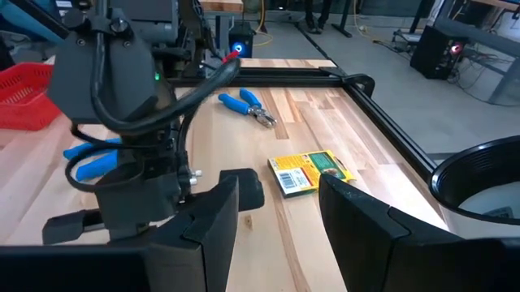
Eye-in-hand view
- Tell me the distance from the viewpoint to the pliers at pixel (249, 109). Give it in cm. Just the number.
= 51.9
- Which direction, left or right, aligns the end effector with the pliers at pixel (249, 109)?
= left
